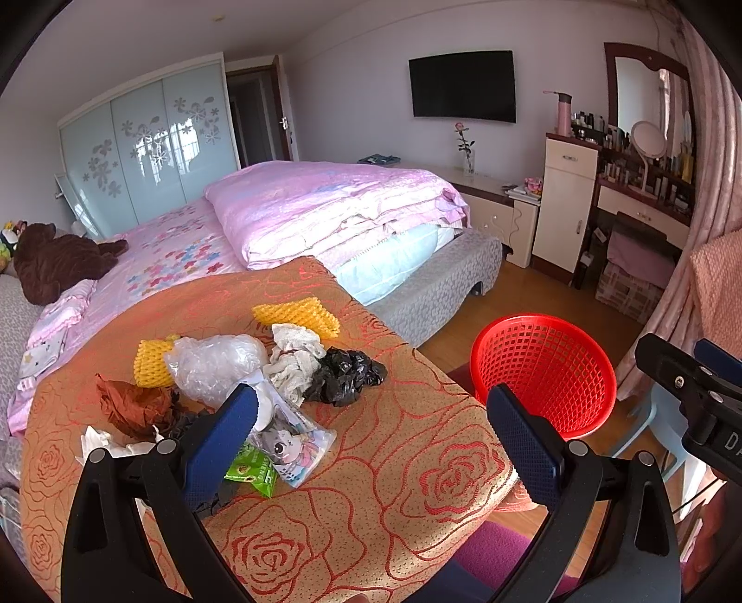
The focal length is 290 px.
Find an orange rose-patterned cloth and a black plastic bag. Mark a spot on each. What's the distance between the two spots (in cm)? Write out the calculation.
Orange rose-patterned cloth: pixel (416, 467), depth ≈ 18.6 cm
Black plastic bag: pixel (341, 375), depth ≈ 21.9 cm
Difference across the image ≈ 8.5 cm
Depth difference = 21.9 − 18.6 = 3.3 cm
Distance = √(difference across the image² + depth difference²) = √(8.5² + 3.3²) = 9.1 cm
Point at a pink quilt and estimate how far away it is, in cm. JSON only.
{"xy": [181, 246], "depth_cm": 99.4}
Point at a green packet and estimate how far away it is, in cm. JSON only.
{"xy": [251, 467], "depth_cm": 15.7}
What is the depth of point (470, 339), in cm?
108.9
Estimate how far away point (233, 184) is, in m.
1.34
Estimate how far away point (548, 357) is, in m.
0.38
